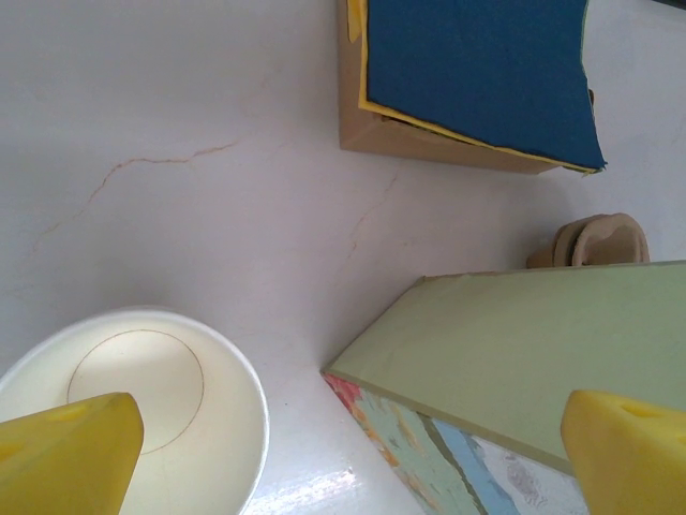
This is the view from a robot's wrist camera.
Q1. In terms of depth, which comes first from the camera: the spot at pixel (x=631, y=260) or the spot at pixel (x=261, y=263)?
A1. spot at pixel (x=261, y=263)

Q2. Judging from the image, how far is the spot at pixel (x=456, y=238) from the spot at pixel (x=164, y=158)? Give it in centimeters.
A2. 22.5

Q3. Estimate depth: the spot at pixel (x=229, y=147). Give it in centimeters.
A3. 27.2

